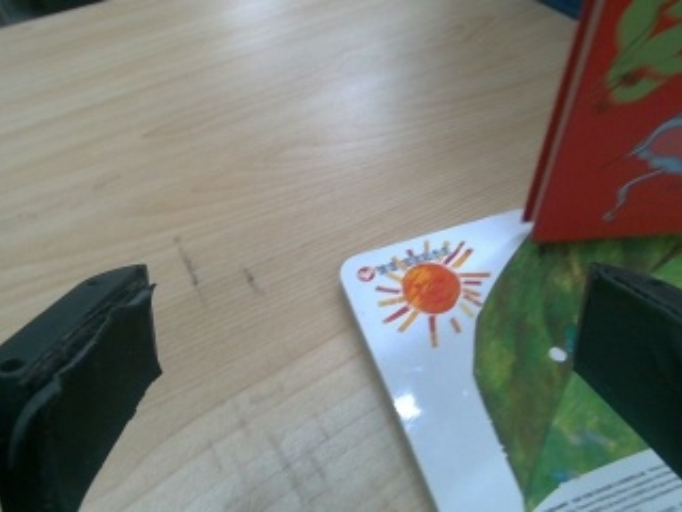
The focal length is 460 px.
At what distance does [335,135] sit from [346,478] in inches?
6.78

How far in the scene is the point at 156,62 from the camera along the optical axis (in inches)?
11.64

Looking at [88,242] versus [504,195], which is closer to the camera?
[88,242]

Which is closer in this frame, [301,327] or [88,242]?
[301,327]

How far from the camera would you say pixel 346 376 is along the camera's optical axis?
168mm

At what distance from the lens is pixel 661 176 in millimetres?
166

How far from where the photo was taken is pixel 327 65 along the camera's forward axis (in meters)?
0.29

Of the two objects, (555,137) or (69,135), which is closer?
(555,137)

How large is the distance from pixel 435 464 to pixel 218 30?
308 mm

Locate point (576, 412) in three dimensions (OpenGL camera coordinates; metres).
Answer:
(0.075, -0.050, -0.151)

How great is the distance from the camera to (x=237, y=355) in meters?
0.17

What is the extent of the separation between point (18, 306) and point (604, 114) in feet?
0.74

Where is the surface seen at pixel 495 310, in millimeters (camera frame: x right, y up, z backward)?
(56, -20, -173)

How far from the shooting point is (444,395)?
154 mm

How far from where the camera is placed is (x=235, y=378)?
167mm

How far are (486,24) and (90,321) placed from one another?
1.108 feet

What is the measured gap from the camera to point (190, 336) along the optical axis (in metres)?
0.18

